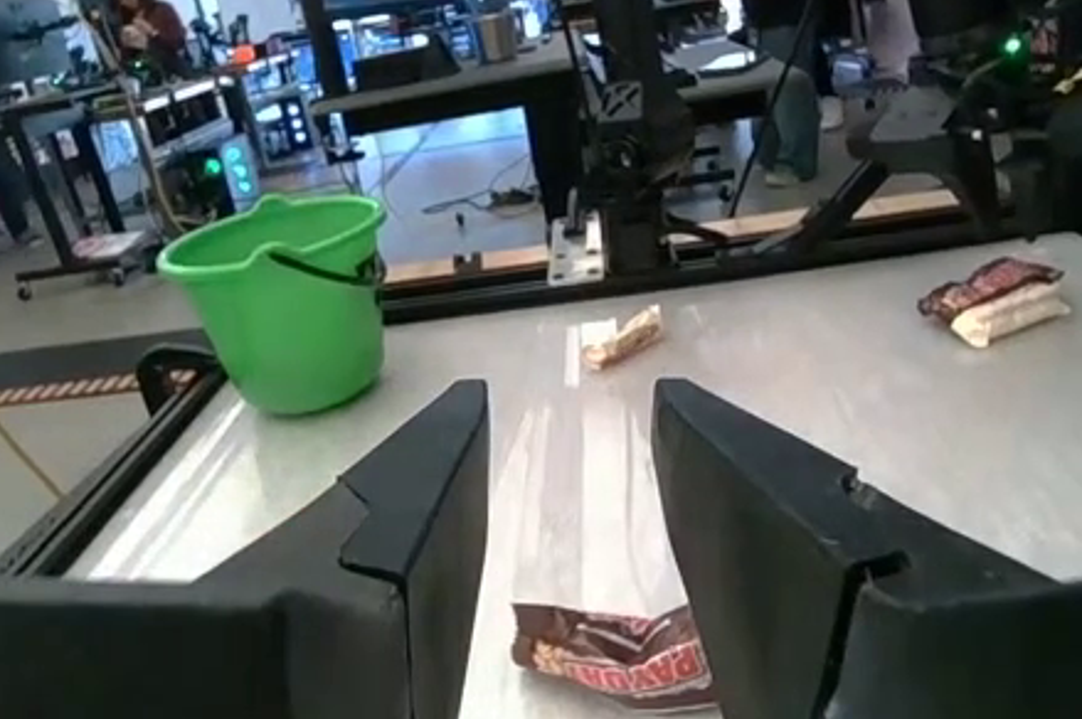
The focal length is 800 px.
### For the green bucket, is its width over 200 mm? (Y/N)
N

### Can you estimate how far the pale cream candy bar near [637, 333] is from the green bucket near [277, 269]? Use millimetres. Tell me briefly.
Roughly 262 mm in a straight line.

